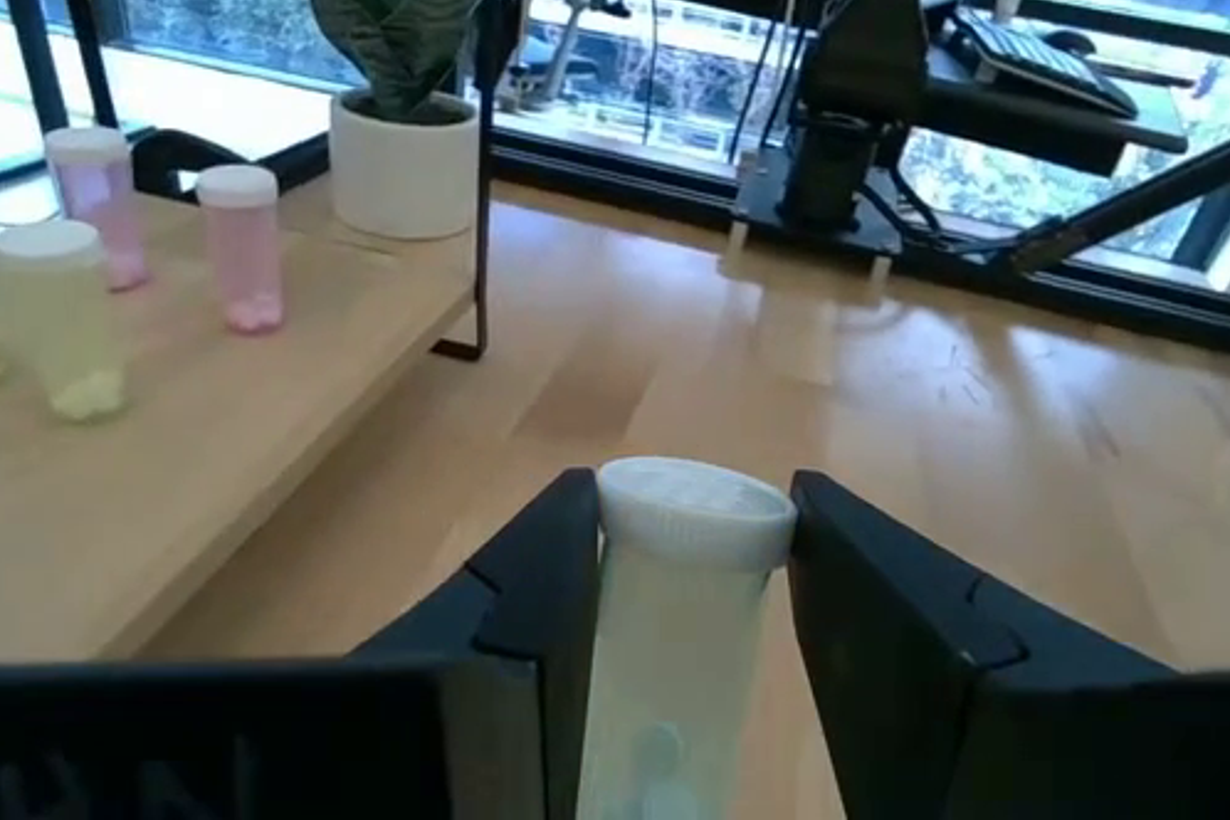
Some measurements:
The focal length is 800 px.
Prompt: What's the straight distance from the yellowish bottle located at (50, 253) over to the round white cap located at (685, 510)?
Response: 9 inches

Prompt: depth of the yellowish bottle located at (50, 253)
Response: 9 inches

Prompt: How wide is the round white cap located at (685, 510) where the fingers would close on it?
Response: 1 inch

